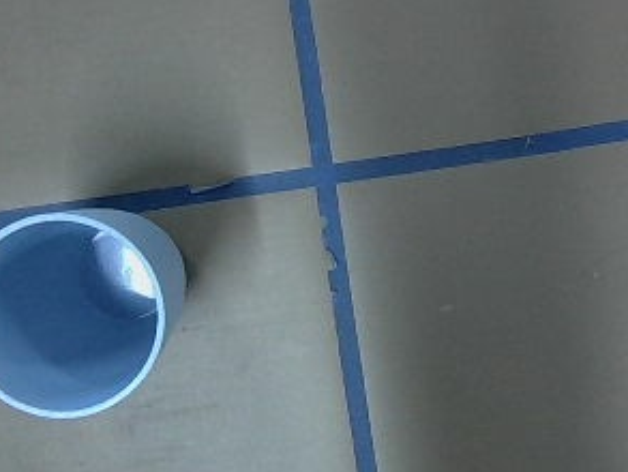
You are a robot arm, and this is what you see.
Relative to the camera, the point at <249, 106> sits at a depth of 0.486 m.
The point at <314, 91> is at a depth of 0.484 m.
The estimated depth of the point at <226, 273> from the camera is 0.498 m.
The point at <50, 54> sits 0.488 m from the camera.
